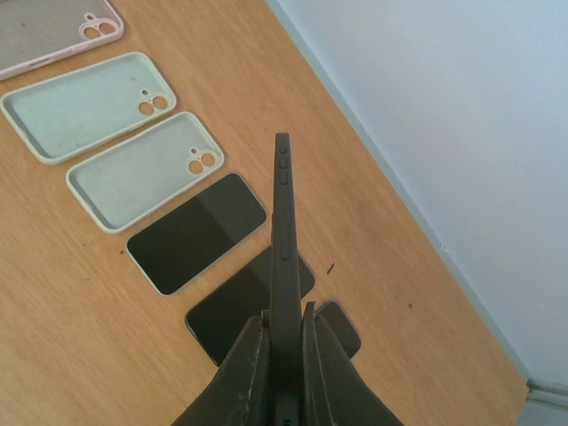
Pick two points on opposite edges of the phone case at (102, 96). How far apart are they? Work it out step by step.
Physical size ≈ 15.2 cm
Edge pixels: (18, 134), (158, 72)
Size in the image = √((158 − 18)² + (134 − 72)²) = 153 px
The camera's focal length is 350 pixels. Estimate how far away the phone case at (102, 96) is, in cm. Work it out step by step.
Depth = focal length × physical size ÷ size in the image = 350 × 15.2 ÷ 153 = 34.8 cm
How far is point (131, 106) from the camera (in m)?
0.37
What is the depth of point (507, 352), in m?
0.57
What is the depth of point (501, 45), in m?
0.35
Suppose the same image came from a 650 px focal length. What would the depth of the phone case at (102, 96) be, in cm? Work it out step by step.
Depth = focal length × physical size ÷ size in the image = 650 × 15.2 ÷ 153 = 64.6 cm
